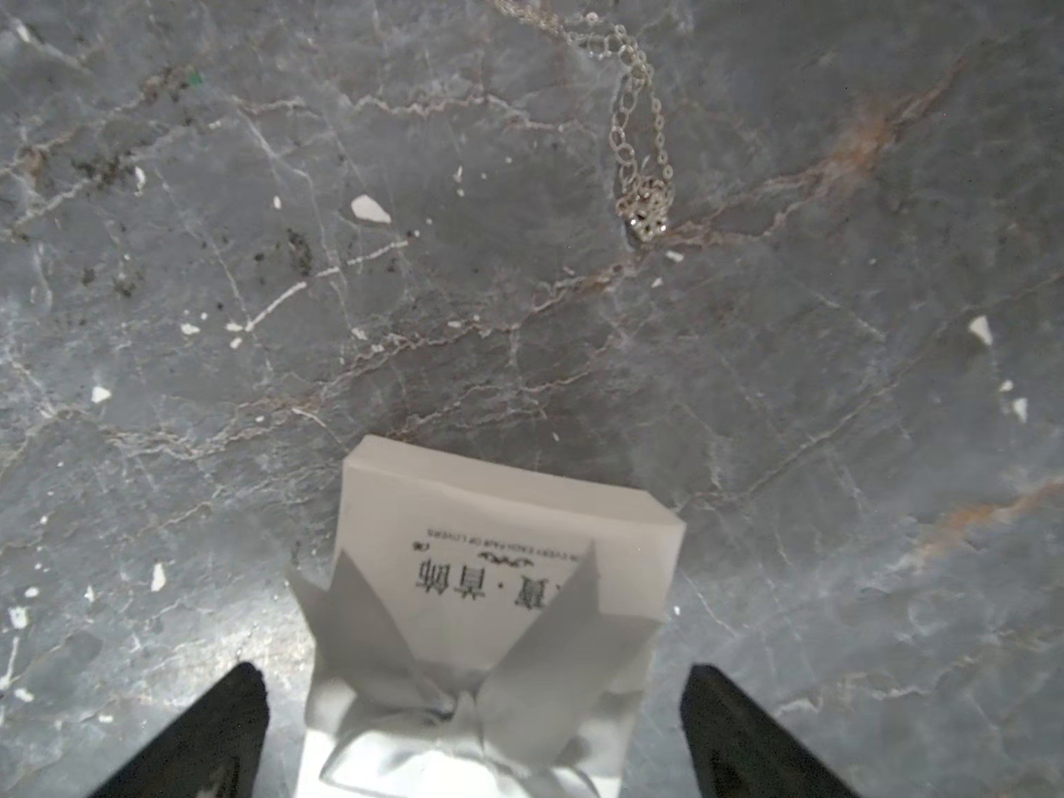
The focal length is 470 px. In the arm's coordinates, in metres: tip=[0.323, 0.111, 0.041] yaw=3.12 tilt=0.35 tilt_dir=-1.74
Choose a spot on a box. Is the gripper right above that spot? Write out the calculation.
Box: pixel (463, 537)
Spot straight below the gripper: (508, 685)
Gap right in the picture ≈ -0.009 m
Gap up in the picture ≈ 0.028 m
Picture right, in the arm's axes = (cos(yaw), sin(yaw)) = (cos(3.12), sin(3.12)) = (-1.000, 0.022)
Picture up, in the arm's axes = (-sin(yaw), cos(yaw)) = (-0.022, -1.000)
Move = gap right · picture right + gap up · picture up = -0.009 · (-1.000, 0.022) + 0.028 · (-0.022, -1.000) = (0.008, -0.028) m
Target = tip + move = (0.323, 0.111) + (0.008, -0.028) = (0.331, 0.083) m
Length of the move = √(0.008² + (-0.028)²) = 0.029 m
Lined up (within 0.02 m)? 0.029 ≥ 0.02, so no
